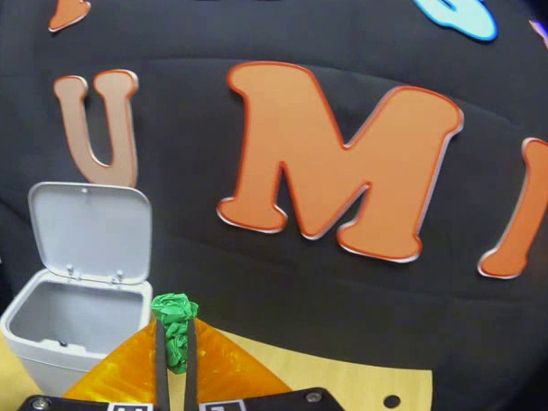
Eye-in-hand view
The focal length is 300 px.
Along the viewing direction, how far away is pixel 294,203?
18.7 inches

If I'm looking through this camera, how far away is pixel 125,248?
16.0 inches

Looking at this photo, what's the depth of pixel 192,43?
15.9 inches

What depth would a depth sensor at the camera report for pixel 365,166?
16.8 inches

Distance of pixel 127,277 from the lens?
16.9 inches

